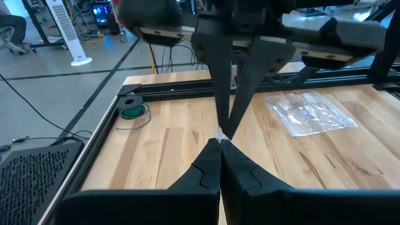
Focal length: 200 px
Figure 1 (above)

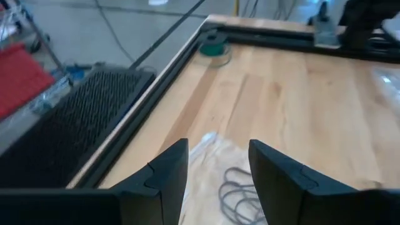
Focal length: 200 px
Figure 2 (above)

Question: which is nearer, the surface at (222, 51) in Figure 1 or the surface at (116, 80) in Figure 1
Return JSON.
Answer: {"result": "surface at (222, 51) in Figure 1"}

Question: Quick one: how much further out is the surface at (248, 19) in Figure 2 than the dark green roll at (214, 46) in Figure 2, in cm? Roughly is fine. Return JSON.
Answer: {"result_cm": 14}

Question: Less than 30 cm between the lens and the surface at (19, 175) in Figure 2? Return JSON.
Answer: {"result": false}

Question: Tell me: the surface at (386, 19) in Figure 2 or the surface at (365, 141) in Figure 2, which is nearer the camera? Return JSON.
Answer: {"result": "surface at (365, 141) in Figure 2"}

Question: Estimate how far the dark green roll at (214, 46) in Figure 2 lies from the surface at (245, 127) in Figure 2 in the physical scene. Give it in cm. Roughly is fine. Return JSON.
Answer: {"result_cm": 24}

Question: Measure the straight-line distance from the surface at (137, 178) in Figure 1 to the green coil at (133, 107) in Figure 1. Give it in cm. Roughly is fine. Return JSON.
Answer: {"result_cm": 21}

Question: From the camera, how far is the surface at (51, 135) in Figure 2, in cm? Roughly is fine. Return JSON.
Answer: {"result_cm": 54}

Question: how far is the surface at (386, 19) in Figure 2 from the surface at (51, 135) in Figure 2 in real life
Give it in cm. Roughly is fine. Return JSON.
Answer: {"result_cm": 83}

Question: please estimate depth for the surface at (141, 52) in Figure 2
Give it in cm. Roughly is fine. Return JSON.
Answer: {"result_cm": 207}

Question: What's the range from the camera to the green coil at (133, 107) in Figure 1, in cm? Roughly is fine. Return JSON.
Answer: {"result_cm": 52}

